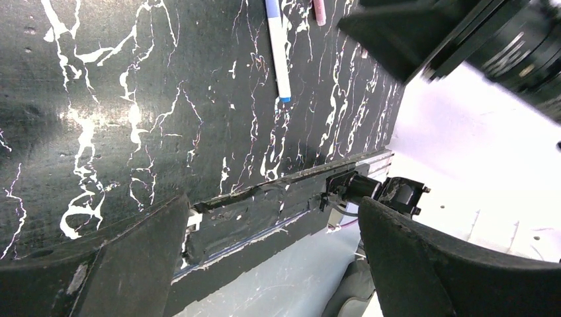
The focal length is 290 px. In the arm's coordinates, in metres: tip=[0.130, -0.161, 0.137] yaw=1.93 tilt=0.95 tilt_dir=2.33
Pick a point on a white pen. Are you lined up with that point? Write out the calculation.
White pen: pixel (273, 30)
Spot straight below the gripper: (142, 132)
Offset right in the image ≈ 0.154 m
Offset up in the image ≈ 0.057 m
Image right, in the arm's axes = (cos(yaw), sin(yaw)) = (cos(1.93), sin(1.93)) = (-0.352, 0.936)
Image up, in the arm's axes = (-sin(yaw), cos(yaw)) = (-0.936, -0.352)
Move = offset right × image right + offset up × image up = 0.154 × (-0.352, 0.936) + 0.057 × (-0.936, -0.352) = (-0.108, 0.124) m
Target = tip + move = (0.130, -0.161) + (-0.108, 0.124) = (0.022, -0.037) m
Distance to move = √((-0.108)² + 0.124²) = 0.164 m
Lined up (within 0.02 m)? 0.164 ≥ 0.02, so no
